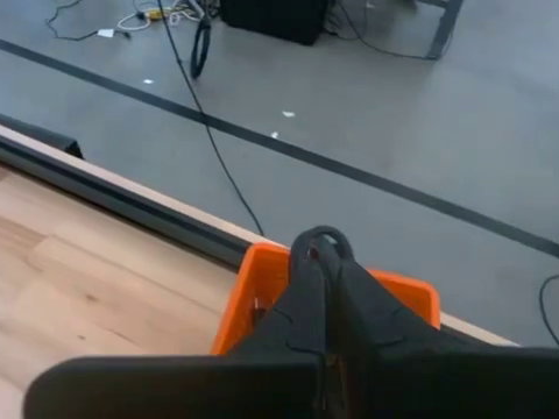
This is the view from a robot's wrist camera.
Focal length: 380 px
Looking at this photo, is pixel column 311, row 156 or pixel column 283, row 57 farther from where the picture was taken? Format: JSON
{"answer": "pixel column 283, row 57"}
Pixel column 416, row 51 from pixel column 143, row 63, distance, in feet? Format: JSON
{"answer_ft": 5.3}
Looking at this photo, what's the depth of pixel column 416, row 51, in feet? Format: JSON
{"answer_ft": 7.6}
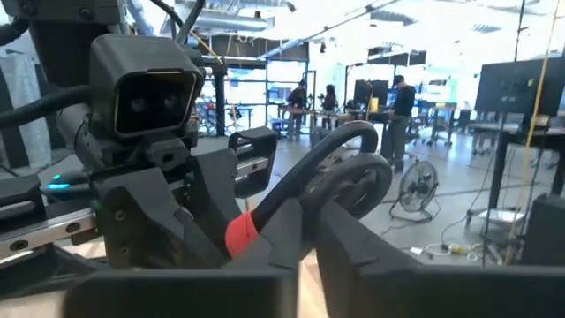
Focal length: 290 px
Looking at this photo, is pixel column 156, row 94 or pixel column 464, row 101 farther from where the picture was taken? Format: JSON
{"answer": "pixel column 464, row 101"}
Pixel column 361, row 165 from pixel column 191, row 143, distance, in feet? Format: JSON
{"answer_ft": 0.4}
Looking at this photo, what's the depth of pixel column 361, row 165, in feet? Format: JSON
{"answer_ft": 0.3}
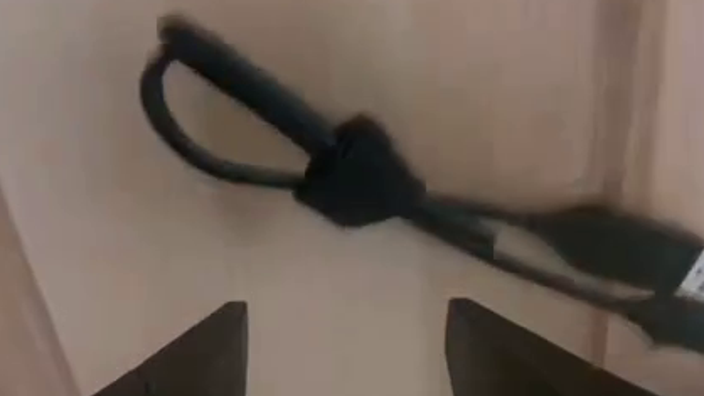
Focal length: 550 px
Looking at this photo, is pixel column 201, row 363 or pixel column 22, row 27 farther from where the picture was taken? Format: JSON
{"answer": "pixel column 22, row 27"}
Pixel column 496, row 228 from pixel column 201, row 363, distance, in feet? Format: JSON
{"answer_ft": 0.3}
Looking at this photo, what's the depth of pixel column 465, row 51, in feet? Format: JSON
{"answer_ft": 0.4}
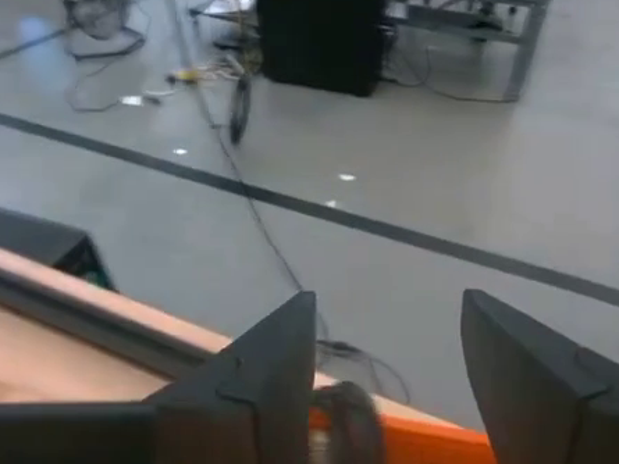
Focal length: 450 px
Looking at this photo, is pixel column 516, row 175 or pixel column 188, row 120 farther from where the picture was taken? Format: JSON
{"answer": "pixel column 188, row 120"}
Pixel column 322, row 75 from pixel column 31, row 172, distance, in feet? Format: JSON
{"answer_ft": 4.5}
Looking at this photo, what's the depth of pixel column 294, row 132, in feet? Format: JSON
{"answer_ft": 6.8}
